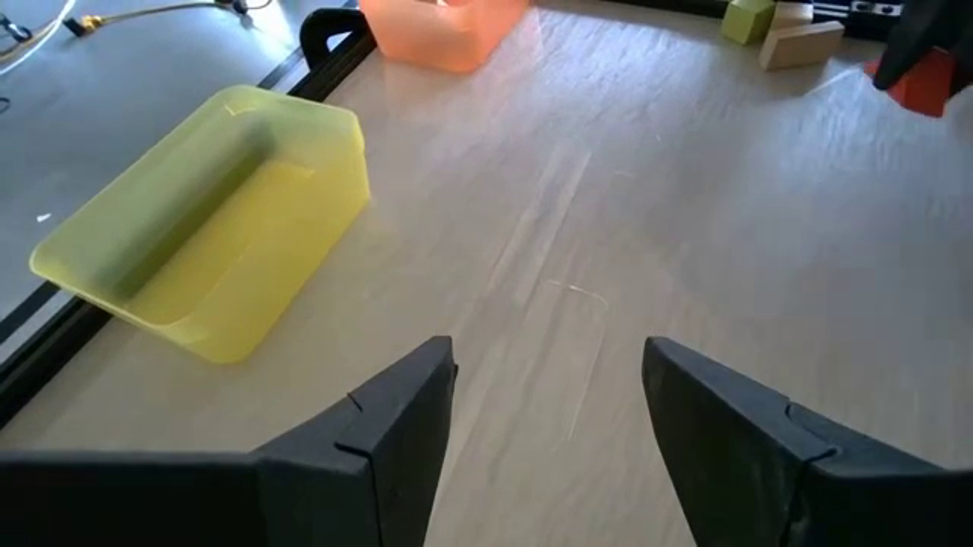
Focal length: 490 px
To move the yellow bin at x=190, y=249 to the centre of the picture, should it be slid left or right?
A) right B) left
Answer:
A
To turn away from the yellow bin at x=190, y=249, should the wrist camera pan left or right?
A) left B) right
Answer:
B
